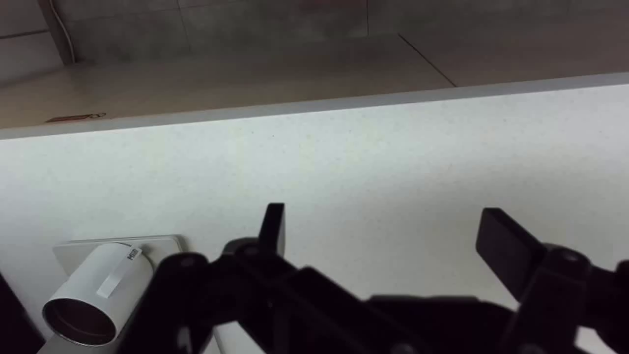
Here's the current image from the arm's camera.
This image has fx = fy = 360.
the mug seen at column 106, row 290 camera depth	40 centimetres
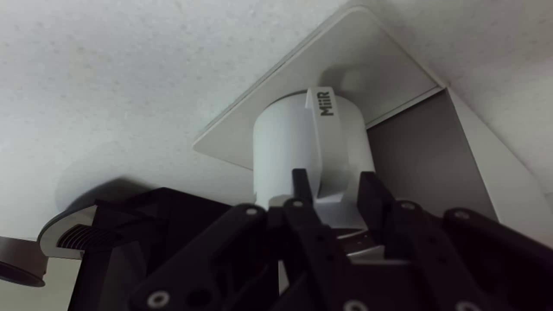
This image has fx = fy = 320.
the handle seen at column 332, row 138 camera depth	18 centimetres
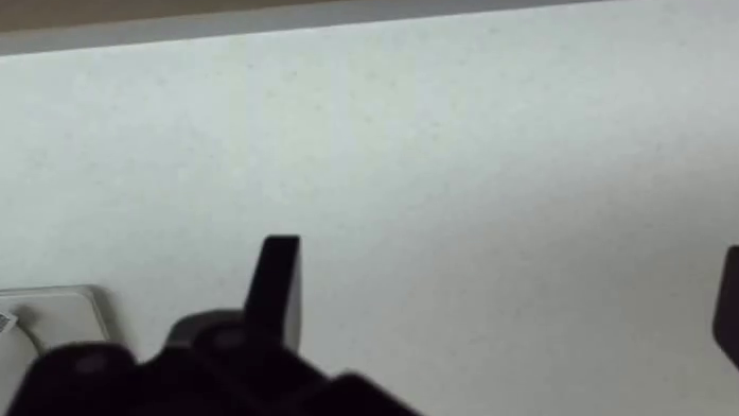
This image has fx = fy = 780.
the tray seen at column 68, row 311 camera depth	48 centimetres
